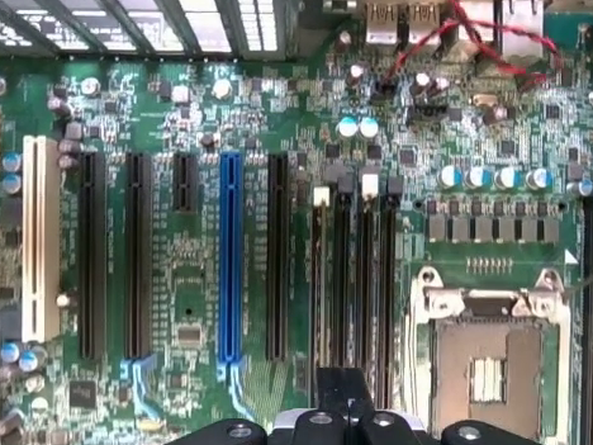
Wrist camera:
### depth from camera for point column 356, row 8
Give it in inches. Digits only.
8.4

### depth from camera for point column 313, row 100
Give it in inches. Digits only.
8.9

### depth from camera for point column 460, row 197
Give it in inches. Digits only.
8.9

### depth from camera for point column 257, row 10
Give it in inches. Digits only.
6.9

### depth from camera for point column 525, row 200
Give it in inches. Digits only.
8.9

